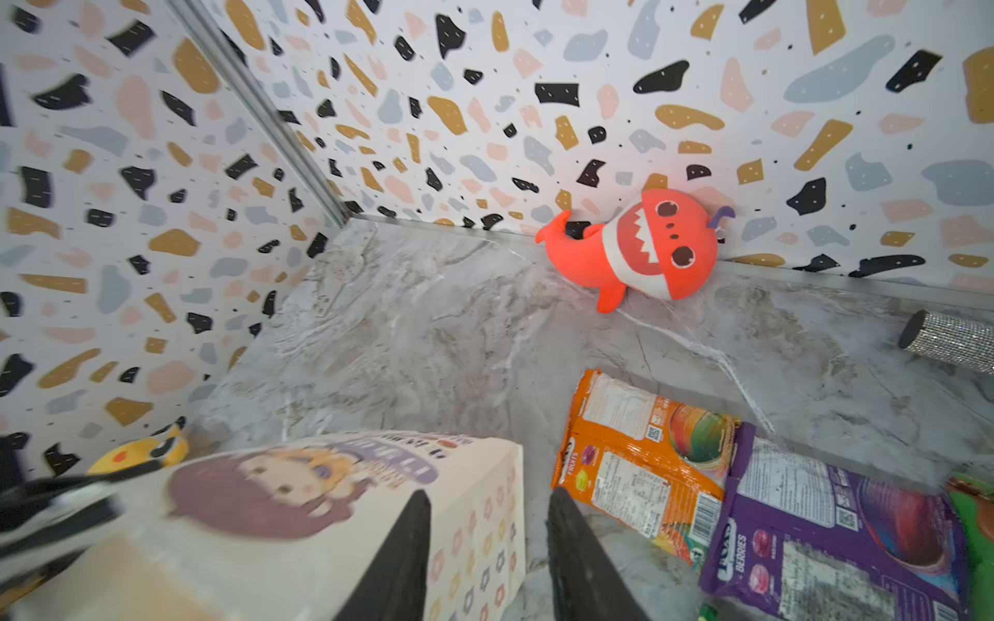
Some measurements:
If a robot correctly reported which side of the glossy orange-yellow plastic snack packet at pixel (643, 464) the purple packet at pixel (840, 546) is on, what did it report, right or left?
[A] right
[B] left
A

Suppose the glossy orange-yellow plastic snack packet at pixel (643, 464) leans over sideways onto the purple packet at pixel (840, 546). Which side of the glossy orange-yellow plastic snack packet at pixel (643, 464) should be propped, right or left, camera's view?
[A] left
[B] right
B

